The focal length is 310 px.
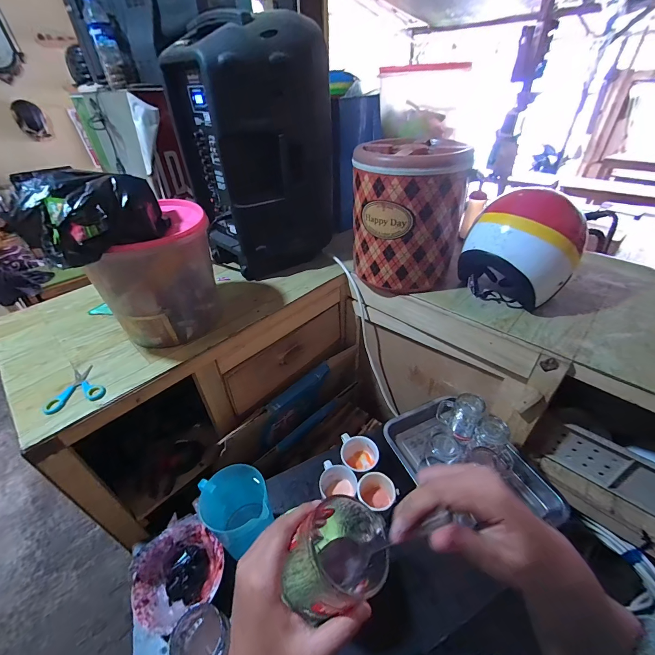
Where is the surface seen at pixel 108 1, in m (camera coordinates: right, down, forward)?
(-0.702, -1.043, 1.006)

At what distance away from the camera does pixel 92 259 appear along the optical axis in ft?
1.681

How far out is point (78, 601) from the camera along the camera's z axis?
1206mm

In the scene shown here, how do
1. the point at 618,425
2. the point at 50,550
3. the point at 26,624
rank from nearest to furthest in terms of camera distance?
1. the point at 618,425
2. the point at 26,624
3. the point at 50,550

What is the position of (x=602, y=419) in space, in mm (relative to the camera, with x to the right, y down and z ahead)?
(730, 244, 834)

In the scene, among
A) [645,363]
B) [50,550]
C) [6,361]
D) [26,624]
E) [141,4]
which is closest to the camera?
[645,363]

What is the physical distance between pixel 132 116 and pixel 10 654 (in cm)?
190.6

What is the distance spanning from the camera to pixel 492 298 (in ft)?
2.565

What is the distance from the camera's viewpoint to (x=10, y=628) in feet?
3.778

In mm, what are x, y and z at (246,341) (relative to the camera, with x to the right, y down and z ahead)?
(-194, 35, 755)

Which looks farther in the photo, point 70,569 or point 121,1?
point 70,569

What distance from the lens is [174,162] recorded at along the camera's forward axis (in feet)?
3.734

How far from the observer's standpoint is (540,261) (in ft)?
2.124

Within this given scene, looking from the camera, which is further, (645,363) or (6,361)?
(6,361)

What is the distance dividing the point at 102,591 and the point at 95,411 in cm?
118.2

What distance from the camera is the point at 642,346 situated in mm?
644

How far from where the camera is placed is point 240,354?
0.760 m

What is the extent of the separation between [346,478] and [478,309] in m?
0.512

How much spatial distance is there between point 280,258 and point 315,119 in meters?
0.356

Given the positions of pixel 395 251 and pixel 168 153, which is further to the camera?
pixel 168 153

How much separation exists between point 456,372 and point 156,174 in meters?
1.202

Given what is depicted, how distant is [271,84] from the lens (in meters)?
0.689

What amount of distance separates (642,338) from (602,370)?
15.9 cm
